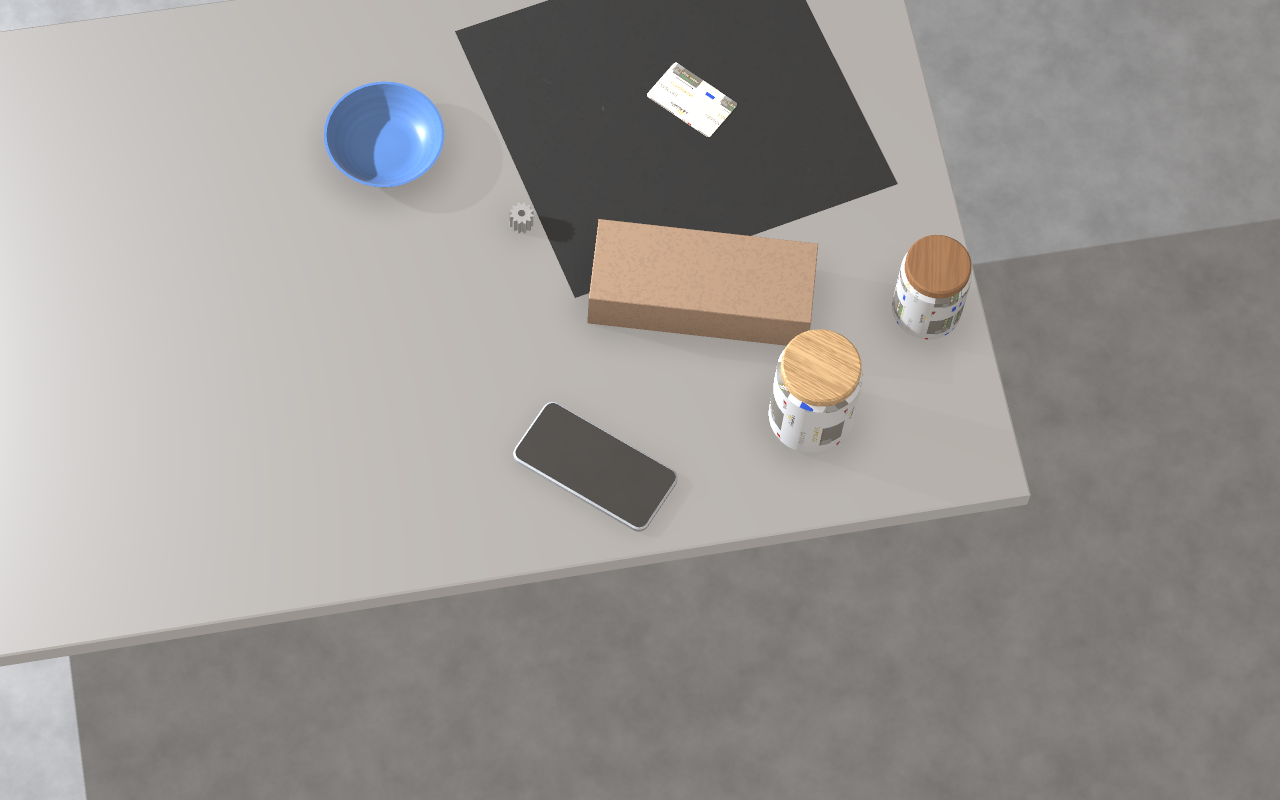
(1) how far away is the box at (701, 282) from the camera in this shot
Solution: 3.41 m
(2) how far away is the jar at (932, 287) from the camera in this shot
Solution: 3.36 m
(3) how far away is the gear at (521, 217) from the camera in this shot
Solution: 3.48 m
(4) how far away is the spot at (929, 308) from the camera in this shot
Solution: 3.39 m
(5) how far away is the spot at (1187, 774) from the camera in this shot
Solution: 3.91 m
